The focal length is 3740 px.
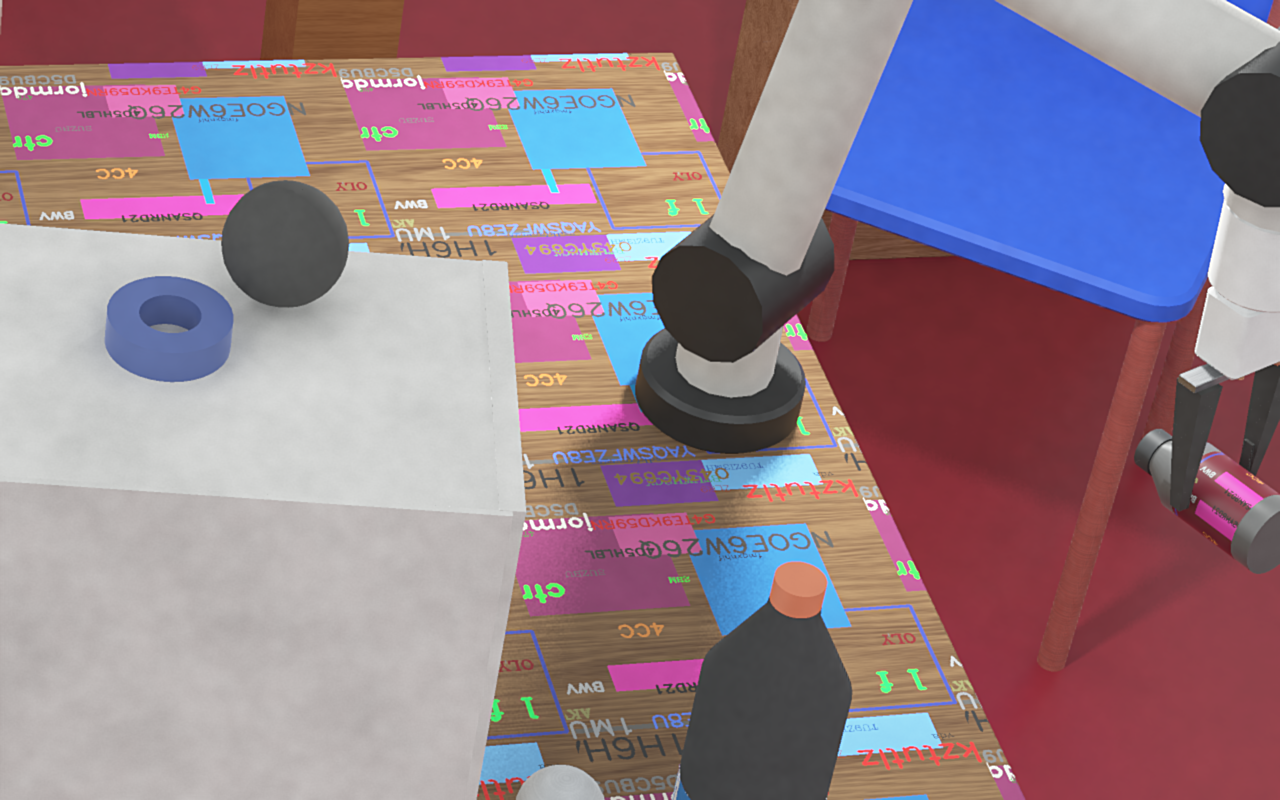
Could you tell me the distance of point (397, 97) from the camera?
295.9 centimetres

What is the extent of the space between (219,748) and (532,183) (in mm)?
1020

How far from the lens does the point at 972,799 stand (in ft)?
7.951

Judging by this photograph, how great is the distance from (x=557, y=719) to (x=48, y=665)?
58.3 centimetres

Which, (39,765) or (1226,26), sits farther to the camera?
(1226,26)

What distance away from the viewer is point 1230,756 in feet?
11.840

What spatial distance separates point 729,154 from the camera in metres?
4.133

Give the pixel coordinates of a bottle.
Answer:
(769,702)

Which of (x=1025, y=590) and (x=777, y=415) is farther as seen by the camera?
(x=1025, y=590)

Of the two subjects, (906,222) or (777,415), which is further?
(906,222)

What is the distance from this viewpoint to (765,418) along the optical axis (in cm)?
265.3

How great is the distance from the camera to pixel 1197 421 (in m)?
2.424

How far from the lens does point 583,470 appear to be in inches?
103.45

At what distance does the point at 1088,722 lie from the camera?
3616 millimetres

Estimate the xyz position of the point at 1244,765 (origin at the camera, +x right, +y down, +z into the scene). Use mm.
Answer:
(583, 352, 3602)

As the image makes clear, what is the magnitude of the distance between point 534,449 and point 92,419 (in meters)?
0.793

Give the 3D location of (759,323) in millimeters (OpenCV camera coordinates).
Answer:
(83, -53, 2584)

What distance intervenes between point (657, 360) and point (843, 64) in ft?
1.031
